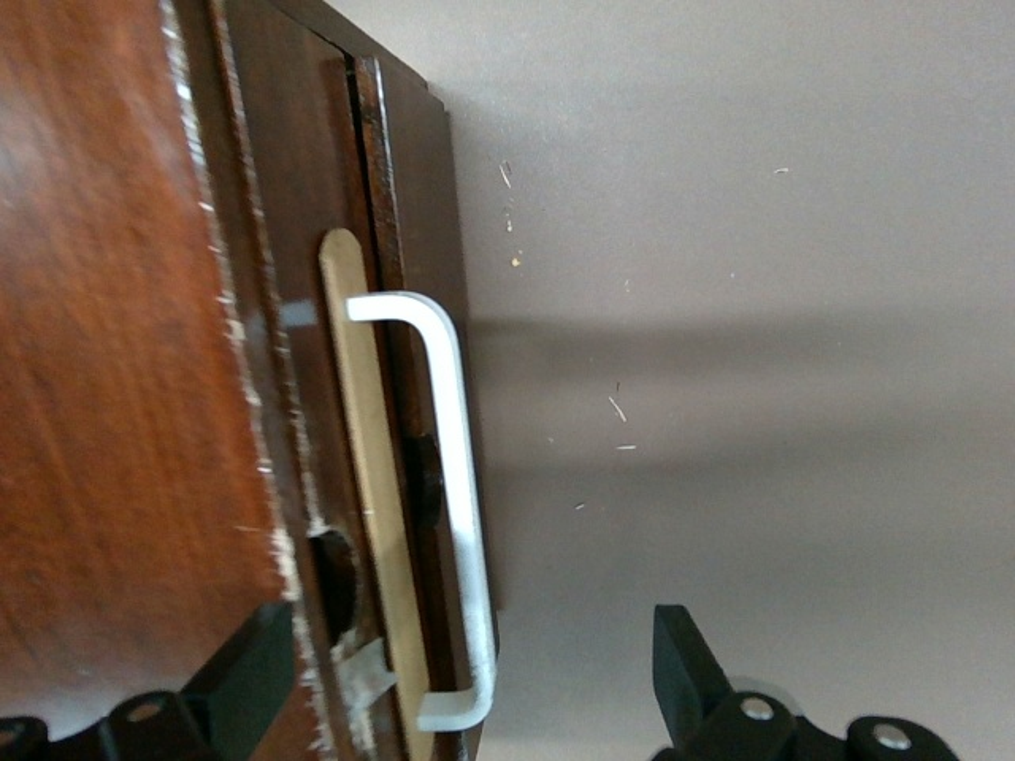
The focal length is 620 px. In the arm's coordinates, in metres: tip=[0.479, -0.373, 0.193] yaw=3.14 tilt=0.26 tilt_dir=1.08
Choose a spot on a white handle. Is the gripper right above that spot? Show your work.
White handle: pixel (446, 712)
Spot straight below the gripper: (536, 387)
Offset right in the image ≈ -0.019 m
Offset up in the image ≈ -0.067 m
Image right, in the arm's axes = (cos(yaw), sin(yaw)) = (cos(3.14), sin(3.14)) = (-1.000, 0.002)
Image up, in the arm's axes = (-sin(yaw), cos(yaw)) = (-0.002, -1.000)
Move = offset right · image right + offset up · image up = -0.019 · (-1.000, 0.002) + (-0.067) · (-0.002, -1.000) = (0.019, 0.067) m
Target = tip + move = (0.479, -0.373) + (0.019, 0.067) = (0.498, -0.306) m
Length of the move = √(0.019² + 0.067²) = 0.070 m
Lined up (within 0.02 m)? 0.070 ≥ 0.02, so no
